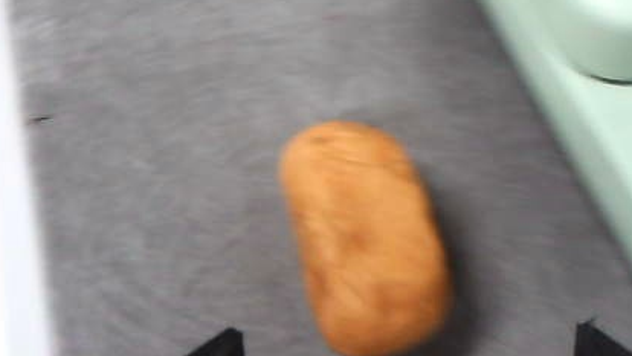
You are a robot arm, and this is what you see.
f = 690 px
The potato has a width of 0.05 m.
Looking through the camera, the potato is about 0.23 m away.
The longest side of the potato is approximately 0.09 m.
